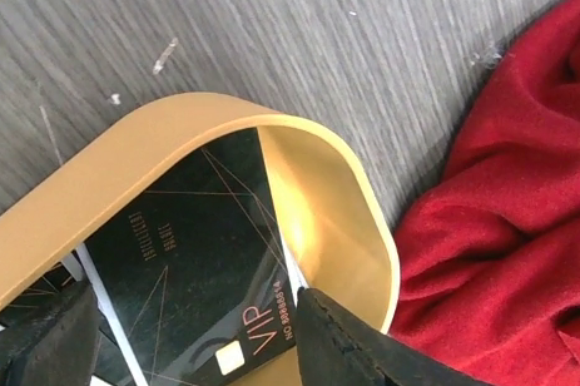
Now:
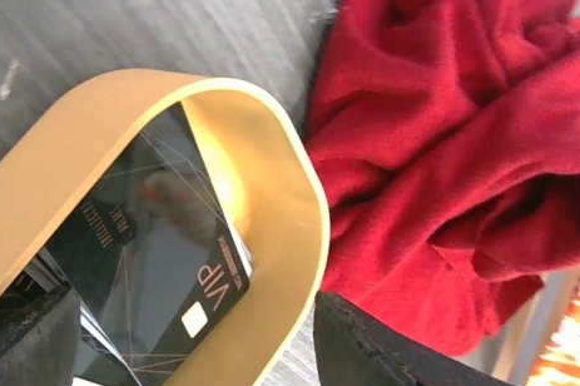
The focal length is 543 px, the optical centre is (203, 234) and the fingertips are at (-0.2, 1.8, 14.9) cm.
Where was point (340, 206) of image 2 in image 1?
[460, 258]
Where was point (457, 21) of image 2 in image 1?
out of view
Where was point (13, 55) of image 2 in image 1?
[173, 35]
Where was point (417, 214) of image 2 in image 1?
[547, 285]
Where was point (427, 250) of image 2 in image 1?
[551, 333]
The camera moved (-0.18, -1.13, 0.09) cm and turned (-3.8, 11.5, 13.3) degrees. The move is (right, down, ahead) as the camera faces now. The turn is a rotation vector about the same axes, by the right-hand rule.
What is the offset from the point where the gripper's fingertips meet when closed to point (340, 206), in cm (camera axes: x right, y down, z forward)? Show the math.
Same point in image 1: (460, 258)
Lens distortion: small
With the camera's turn undone = (460, 258) rotated by (3.8, -11.5, -13.3) degrees = (333, 178)
Parallax in y = 178 - 206 = -28 px
Pixels from centre = 178 - 234 = -56 px
Depth = (focal length * move down - pixels from centre * move ahead) / parallax = (543 * (-1.13) - (-56) * 0.09) / (-28) = (-613.59 - (-5.04)) / (-28) = -608.55 / (-28) = 21.7 cm
Right of the camera = (x - centre x) * depth / focal length = (340 - 203) * 21.7 / 543 = 5.5 cm
Down from the camera = (y - centre y) * depth / focal length = (206 - 234) * 21.7 / 543 = -1.1 cm
From the fingertips = (right, down, depth) - fingertips = (5.5, -1.1, 21.7) - (-0.2, 1.8, 14.9) = (5.7, -2.9, 6.8) cm
If I closed now, would that point be between the fingertips? no
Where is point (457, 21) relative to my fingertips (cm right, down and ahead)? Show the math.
Same point in image 1: out of view, so can't triangulate
Depth by eye ≈ 19.6 cm
Right of the camera = (x - centre x) * depth / focal length = (457 - 203) * 19.6 / 543 = 9.2 cm
Down from the camera = (y - centre y) * depth / focal length = (21 - 234) * 19.6 / 543 = -7.7 cm
From the fingertips = (right, down, depth) - fingertips = (9.2, -7.7, 19.6) - (-0.2, 1.8, 14.9) = (9.4, -9.5, 4.7) cm
If I closed now, would that point be between the fingertips? no
